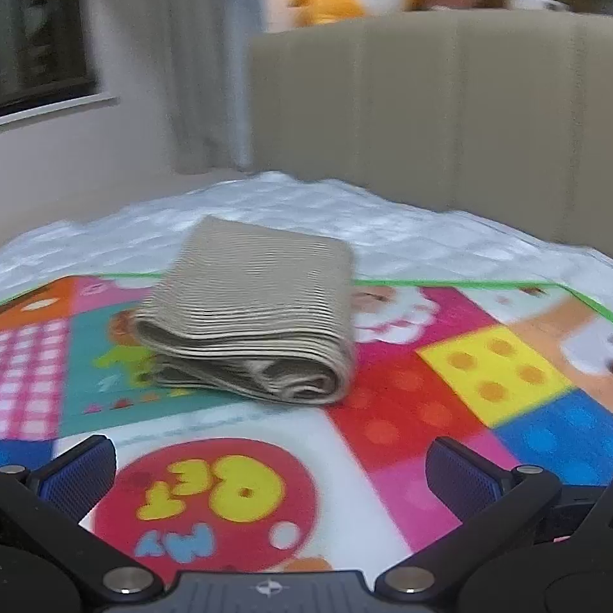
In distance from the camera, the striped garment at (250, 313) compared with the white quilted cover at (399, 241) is closer.
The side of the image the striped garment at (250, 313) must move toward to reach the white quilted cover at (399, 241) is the right.
